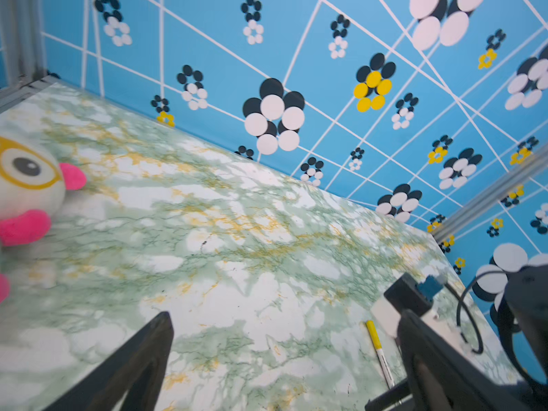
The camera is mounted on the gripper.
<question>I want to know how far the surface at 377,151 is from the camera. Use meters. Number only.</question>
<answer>0.618</answer>
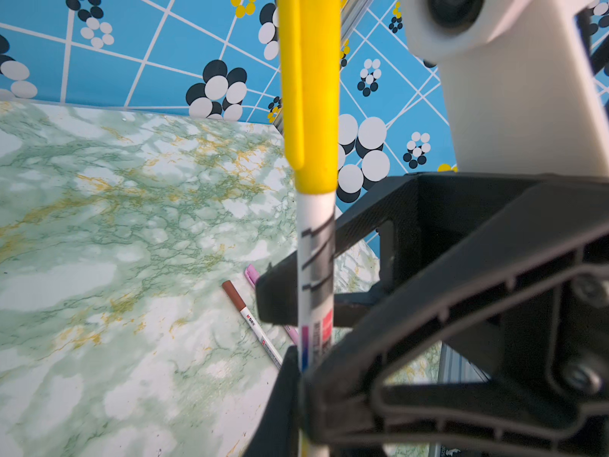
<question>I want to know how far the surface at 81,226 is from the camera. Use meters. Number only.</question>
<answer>0.295</answer>
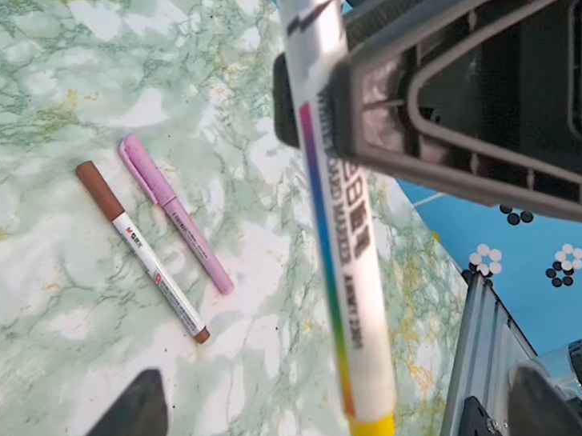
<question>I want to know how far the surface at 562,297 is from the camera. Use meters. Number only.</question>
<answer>0.768</answer>
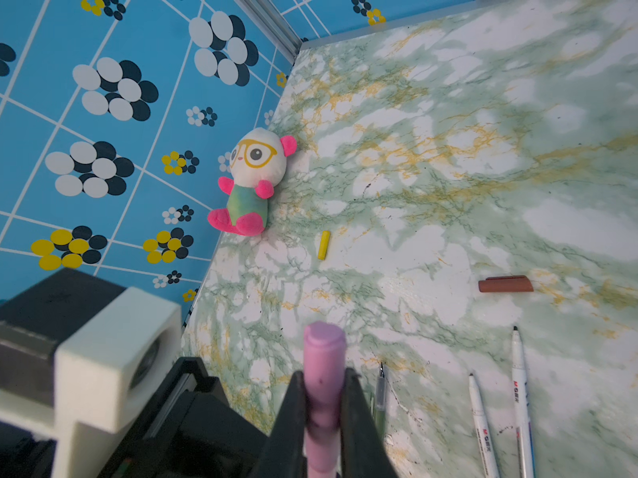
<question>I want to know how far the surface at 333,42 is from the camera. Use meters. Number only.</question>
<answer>0.531</answer>
